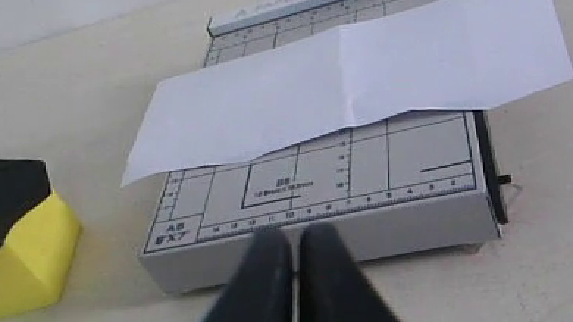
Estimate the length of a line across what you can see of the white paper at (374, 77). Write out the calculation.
Real span ≈ 26.1 cm
Edges: (135, 140), (560, 29)
Apparent span = sqrt((560 - 135)^2 + (140 - 29)^2) = 439 px
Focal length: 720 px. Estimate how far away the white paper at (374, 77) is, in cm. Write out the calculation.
Distance from the camera = focal length * real span / apparent span = 720 * 26.1 / 439 = 42.8 cm
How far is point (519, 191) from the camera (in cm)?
35.8
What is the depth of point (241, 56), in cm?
48.8
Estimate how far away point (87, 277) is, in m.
0.43
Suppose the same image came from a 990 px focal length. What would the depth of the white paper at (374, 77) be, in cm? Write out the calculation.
Distance from the camera = focal length * real span / apparent span = 990 * 26.1 / 439 = 58.9 cm
